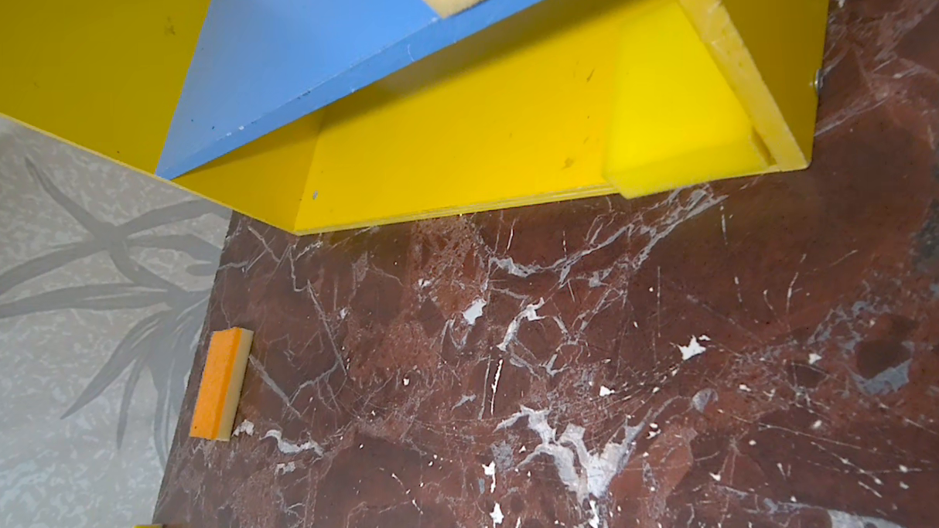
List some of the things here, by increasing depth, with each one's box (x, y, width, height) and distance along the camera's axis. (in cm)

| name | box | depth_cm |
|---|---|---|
| yellow block | [605, 2, 168, 196] | 23.8 |
| orange sponge | [190, 328, 63, 113] | 57.0 |

